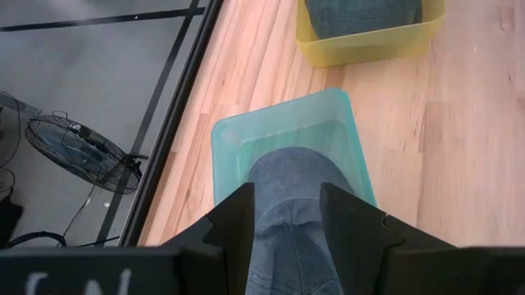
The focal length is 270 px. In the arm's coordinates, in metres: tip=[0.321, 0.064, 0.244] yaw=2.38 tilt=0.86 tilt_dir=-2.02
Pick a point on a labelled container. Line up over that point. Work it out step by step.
Labelled container: at (399, 41)
Where the gripper would land: (343, 252)
Offset right in the picture ≈ 0.111 m
Offset up in the picture ≈ 0.256 m
Picture right, in the arm's axes = (cos(yaw), sin(yaw)) = (cos(2.38), sin(2.38)) = (-0.724, 0.690)
Picture up, in the arm's axes = (-sin(yaw), cos(yaw)) = (-0.690, -0.724)
Move = offset right × picture right + offset up × picture up = 0.111 × (-0.724, 0.690) + 0.256 × (-0.690, -0.724) = (-0.257, -0.109) m
Goal = tip + move = (0.321, 0.064) + (-0.257, -0.109) = (0.064, -0.045) m
Distance to move = √((-0.257)² + (-0.109)²) = 0.279 m
Lined up already (within 0.02 m)? 0.279 ≥ 0.02, so no
